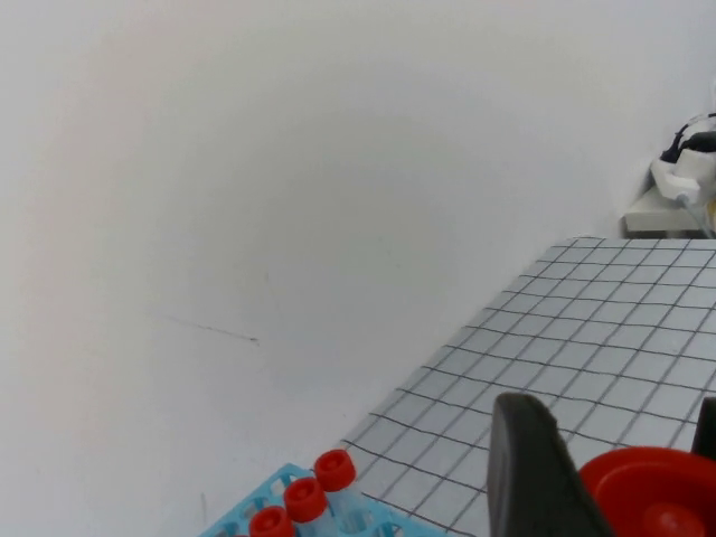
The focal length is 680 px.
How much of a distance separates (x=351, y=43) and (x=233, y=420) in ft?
1.271

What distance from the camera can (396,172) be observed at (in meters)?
0.747

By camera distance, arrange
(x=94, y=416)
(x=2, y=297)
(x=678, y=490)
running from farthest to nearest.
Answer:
1. (x=94, y=416)
2. (x=2, y=297)
3. (x=678, y=490)

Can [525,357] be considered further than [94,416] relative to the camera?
Yes

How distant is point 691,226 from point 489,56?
0.521m

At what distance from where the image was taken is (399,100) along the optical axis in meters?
0.745

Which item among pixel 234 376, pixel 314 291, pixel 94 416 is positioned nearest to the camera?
pixel 94 416

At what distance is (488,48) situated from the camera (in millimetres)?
855

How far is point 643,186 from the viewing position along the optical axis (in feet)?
3.971

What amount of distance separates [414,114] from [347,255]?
7.32 inches

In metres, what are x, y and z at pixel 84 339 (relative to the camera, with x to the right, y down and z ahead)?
(-0.209, 0.048, 0.517)

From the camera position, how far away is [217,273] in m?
0.595

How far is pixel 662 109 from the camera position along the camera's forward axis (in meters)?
1.250

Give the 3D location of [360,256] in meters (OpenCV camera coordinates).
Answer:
(0.000, -0.020, 0.716)

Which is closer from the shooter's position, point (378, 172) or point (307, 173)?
point (307, 173)

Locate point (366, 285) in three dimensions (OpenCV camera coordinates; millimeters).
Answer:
(6, 11, 725)

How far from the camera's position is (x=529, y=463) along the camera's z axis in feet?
0.294

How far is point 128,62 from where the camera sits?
524mm

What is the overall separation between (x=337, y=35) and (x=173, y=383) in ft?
1.210

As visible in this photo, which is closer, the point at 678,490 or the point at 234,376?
the point at 678,490

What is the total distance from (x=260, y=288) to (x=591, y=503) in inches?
22.00

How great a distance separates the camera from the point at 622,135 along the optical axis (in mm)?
1138

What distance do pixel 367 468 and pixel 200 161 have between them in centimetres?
32.3
